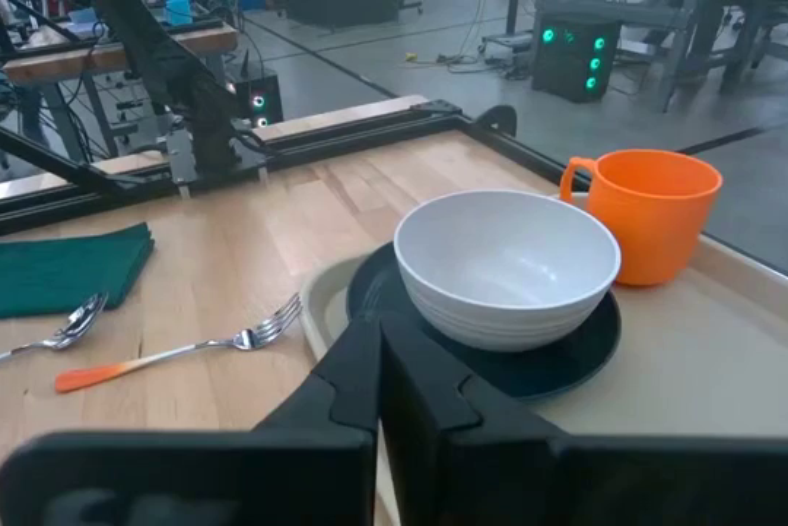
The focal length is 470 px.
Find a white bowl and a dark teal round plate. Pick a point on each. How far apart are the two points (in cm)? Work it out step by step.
White bowl: pixel (508, 257), depth ~ 38.8 cm
Dark teal round plate: pixel (534, 373), depth ~ 31.1 cm
Difference in the image plane ~ 7.8 cm
Depth difference = 38.8 - 31.1 = 7.7 cm
Total distance = sqrt(difference in the image plane**2 + depth difference**2) = sqrt(7.8**2 + 7.7**2) = 11.0 cm
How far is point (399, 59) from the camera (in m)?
4.14
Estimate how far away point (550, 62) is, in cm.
328.5
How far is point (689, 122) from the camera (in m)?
2.78
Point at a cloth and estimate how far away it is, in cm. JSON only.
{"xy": [29, 278], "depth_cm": 48.8}
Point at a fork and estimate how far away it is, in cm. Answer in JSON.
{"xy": [253, 338], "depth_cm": 39.2}
